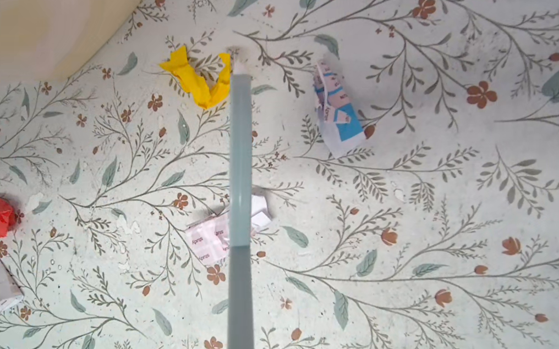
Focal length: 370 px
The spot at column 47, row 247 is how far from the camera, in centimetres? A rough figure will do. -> 38
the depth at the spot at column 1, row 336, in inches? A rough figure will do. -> 15
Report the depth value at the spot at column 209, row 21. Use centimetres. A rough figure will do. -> 36
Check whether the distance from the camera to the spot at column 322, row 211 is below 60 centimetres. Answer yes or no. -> Yes
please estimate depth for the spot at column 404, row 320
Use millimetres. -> 288
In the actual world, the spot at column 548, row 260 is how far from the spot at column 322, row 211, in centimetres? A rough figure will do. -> 16
